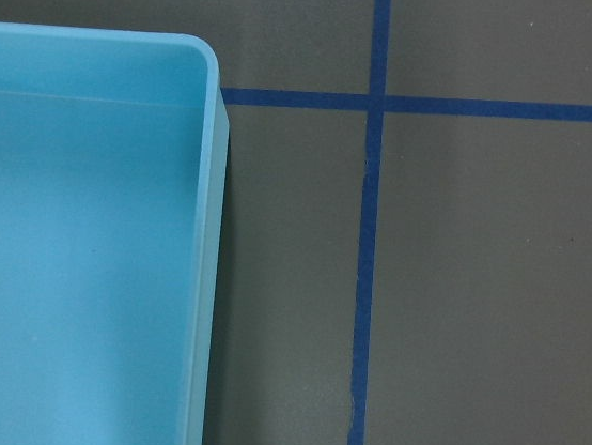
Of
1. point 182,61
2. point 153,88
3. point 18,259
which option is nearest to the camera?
point 182,61

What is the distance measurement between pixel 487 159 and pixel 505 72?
0.185ft

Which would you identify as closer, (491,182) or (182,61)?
(182,61)

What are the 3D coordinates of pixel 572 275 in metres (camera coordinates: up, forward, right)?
(-0.034, 0.316, 0.175)

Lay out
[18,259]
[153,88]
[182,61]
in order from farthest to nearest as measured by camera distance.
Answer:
[18,259] > [153,88] > [182,61]

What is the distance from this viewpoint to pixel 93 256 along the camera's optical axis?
0.31 meters

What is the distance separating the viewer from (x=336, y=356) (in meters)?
0.32

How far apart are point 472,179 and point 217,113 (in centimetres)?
17.5

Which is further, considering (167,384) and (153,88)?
(167,384)

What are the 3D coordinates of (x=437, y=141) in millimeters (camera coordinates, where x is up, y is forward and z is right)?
(51, 315, 90)

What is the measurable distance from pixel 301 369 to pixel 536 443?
15.7 centimetres

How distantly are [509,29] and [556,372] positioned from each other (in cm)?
22.0

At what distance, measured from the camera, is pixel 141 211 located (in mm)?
313

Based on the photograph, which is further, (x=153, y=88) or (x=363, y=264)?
(x=363, y=264)

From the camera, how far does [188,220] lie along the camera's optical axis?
313 mm

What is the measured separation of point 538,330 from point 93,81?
309mm

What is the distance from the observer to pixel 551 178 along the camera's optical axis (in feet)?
1.03

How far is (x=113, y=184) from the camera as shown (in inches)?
12.29

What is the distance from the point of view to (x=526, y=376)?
31.8cm

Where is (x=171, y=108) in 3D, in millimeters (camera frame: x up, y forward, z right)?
(72, 311, -79)

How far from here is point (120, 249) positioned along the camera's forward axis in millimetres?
313

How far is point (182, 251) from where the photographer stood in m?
0.31

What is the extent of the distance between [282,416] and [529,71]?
270mm
